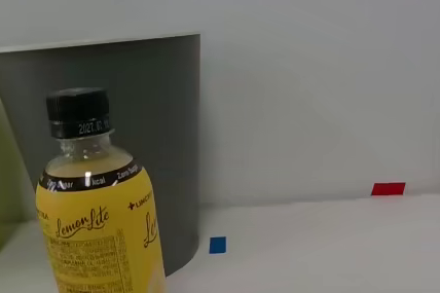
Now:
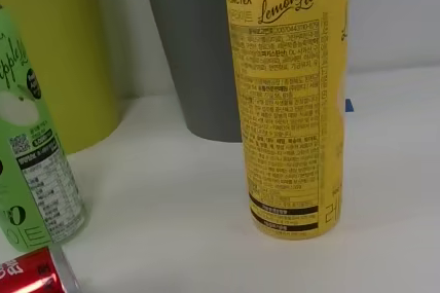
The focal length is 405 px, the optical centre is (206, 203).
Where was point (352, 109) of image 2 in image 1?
[224, 250]
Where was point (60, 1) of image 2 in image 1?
out of view
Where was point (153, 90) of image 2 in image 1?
hidden
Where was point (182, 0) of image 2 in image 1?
[43, 159]
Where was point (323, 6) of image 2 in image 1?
[116, 225]
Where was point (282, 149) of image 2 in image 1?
out of view
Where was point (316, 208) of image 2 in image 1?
out of view
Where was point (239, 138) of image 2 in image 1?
hidden
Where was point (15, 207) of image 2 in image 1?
out of view
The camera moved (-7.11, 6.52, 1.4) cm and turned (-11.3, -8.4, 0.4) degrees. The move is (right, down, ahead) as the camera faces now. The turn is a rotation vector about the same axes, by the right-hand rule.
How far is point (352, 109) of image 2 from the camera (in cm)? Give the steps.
In image 1: (224, 250)
Lens distortion: small
Corrected for the turn = (224, 250) rotated by (11.3, 8.4, -0.4) degrees = (284, 169)
Shift in x = 284 - 352 = -68 px
Pixels from centre = 284 - 206 = 78 px
Depth = (focal length * move right - pixels from centre * move ahead) / shift = (405 * (-7.11) - 78 * 1.4) / (-68) = (-2879.55 - 109.2) / (-68) = -2988.75 / (-68) = 44.0 cm
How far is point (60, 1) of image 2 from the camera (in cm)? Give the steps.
In image 1: out of view, so can't triangulate
Depth ~ 37.9 cm
